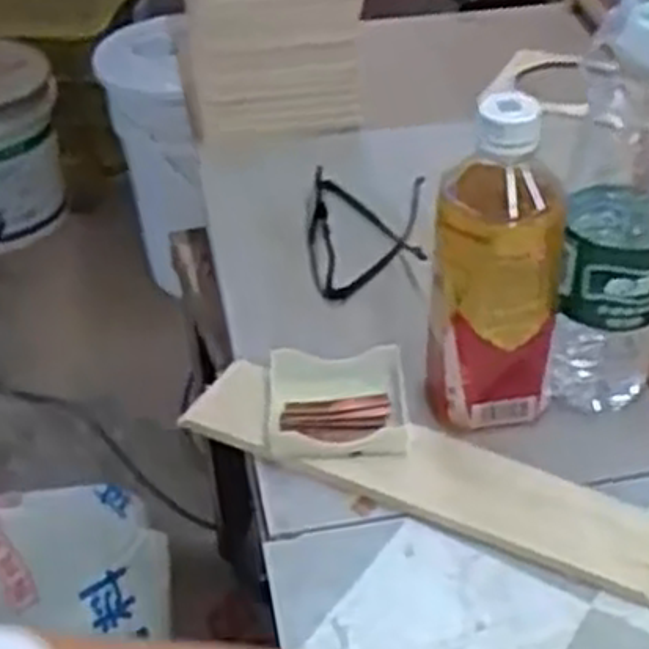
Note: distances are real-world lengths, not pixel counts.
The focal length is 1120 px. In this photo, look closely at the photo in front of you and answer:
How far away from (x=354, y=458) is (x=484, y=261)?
5.09 inches

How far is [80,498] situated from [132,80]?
31.28 inches

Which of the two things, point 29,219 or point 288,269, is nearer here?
point 288,269

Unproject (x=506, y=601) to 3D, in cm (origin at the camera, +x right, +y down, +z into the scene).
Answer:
(8.9, 13.5, 53.8)

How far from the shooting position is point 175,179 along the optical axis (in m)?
1.658

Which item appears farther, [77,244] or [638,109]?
[77,244]

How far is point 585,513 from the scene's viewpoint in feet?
1.867

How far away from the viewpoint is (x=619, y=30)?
516mm

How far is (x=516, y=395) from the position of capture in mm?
609

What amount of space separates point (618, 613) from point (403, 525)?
0.383 feet

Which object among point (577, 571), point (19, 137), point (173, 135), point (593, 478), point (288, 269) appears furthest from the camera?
point (19, 137)

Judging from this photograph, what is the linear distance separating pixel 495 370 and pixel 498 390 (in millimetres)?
15

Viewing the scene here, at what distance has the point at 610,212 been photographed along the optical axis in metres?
0.613

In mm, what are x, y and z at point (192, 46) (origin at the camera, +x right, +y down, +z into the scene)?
(-99, -211, 873)

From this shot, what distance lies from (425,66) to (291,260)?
32.8 centimetres

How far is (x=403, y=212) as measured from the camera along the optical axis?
80.2 centimetres

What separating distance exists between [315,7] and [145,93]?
84.1 centimetres

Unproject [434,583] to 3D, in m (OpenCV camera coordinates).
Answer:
(0.054, 0.128, 0.547)

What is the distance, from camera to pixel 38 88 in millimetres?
1924

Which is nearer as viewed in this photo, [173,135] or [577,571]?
[577,571]

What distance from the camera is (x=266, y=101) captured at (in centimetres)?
87.8

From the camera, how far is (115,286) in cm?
187.6

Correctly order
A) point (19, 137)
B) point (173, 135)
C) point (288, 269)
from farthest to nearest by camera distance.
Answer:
1. point (19, 137)
2. point (173, 135)
3. point (288, 269)
